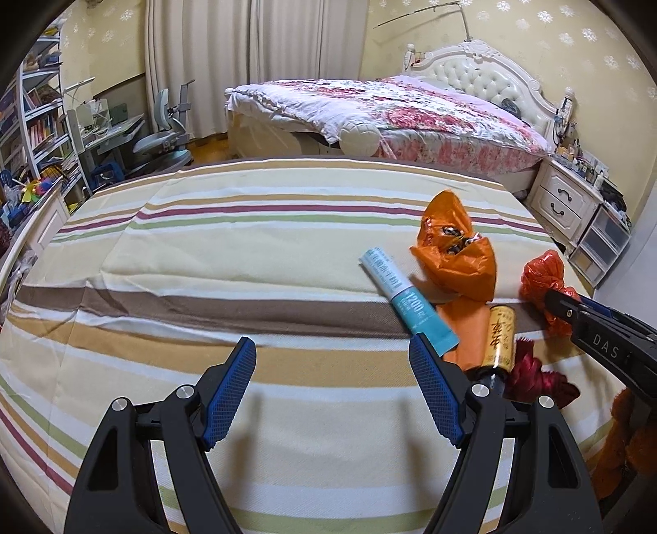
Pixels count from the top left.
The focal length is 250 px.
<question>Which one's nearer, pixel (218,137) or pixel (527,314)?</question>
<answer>pixel (527,314)</answer>
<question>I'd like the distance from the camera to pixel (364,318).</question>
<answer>164 millimeters</answer>
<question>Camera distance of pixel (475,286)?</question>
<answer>146 millimeters</answer>
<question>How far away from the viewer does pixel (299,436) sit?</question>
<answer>112 millimeters</answer>
